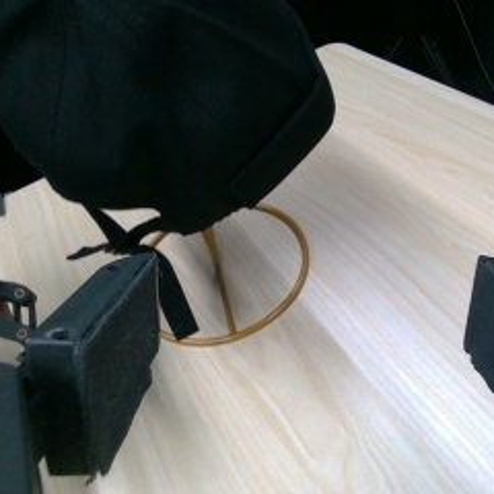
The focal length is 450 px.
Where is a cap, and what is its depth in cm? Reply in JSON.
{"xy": [143, 101], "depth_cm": 20.1}
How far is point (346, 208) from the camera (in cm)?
41.3
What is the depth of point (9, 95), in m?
0.218
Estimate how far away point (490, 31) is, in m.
1.260
